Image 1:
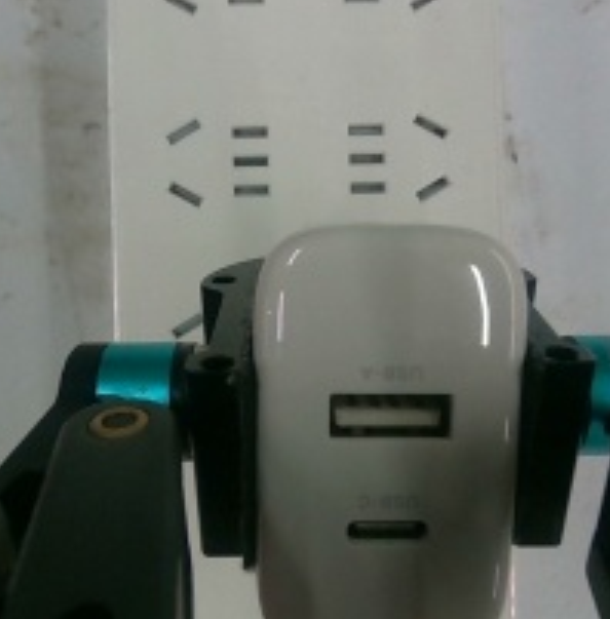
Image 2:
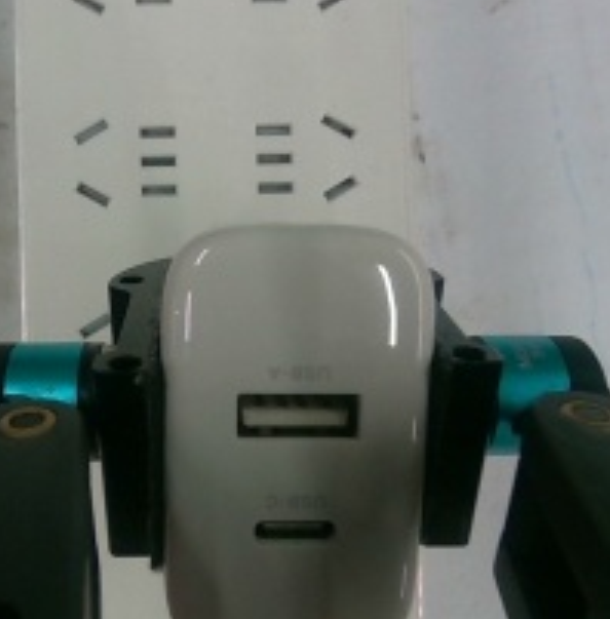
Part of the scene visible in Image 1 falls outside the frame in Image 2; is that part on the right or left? left
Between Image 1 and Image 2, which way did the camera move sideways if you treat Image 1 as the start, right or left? right
